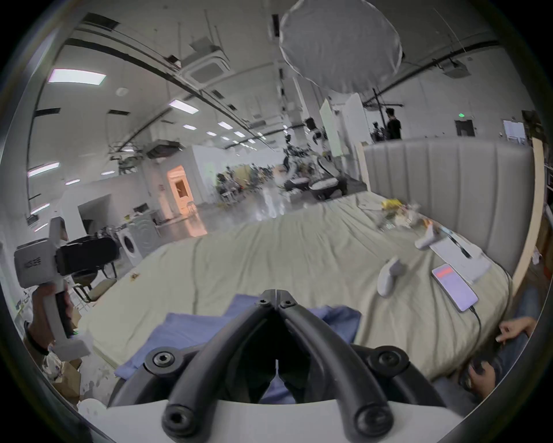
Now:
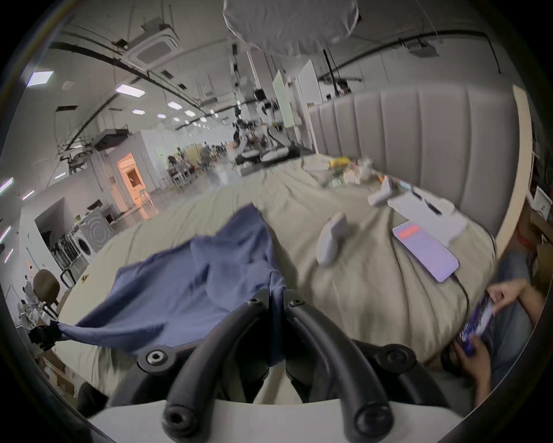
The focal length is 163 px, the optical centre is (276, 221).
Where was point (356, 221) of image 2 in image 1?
[406, 262]
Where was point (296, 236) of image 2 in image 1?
[361, 271]
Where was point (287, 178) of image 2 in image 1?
[345, 215]
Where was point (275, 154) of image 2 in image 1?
[324, 183]
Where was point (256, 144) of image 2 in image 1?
[304, 170]
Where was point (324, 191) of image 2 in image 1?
[380, 232]
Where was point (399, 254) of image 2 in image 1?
[435, 290]
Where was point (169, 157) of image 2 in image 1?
[219, 175]
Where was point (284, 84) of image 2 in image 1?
[332, 113]
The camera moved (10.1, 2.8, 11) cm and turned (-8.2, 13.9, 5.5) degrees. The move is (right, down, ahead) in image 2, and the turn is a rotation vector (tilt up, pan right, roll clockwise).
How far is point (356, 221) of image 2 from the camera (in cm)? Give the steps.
Same point in image 1: (406, 262)
Lens distortion: too large to triangulate
Estimated depth: about 37.3 cm
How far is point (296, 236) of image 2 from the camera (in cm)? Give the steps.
Same point in image 1: (361, 271)
Lens distortion: too large to triangulate
Estimated depth: about 38.9 cm
